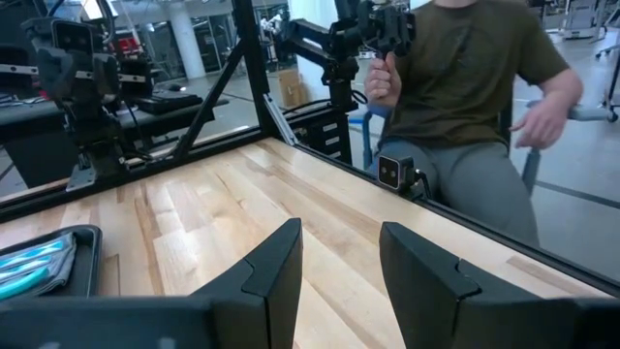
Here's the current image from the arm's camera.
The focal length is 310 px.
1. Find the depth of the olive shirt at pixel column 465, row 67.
72.3 centimetres
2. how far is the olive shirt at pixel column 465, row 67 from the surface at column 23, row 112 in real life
111.2 centimetres
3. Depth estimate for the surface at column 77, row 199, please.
60.2 centimetres
